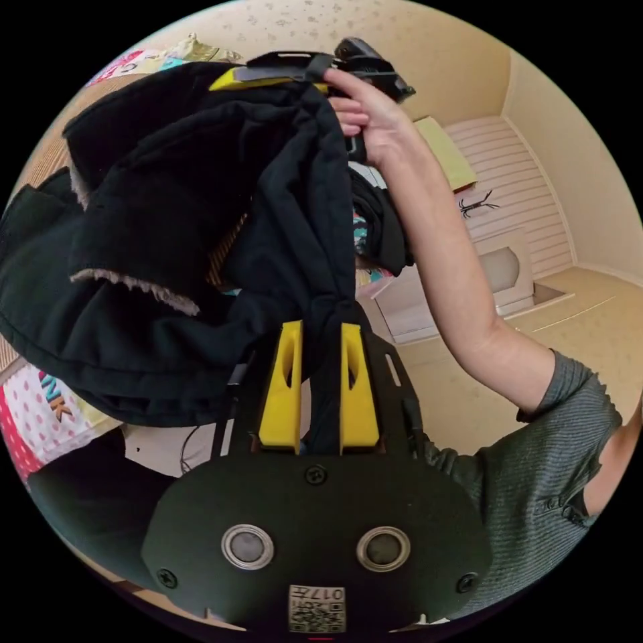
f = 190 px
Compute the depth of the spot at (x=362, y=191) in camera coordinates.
I'd say 53.4 centimeters.

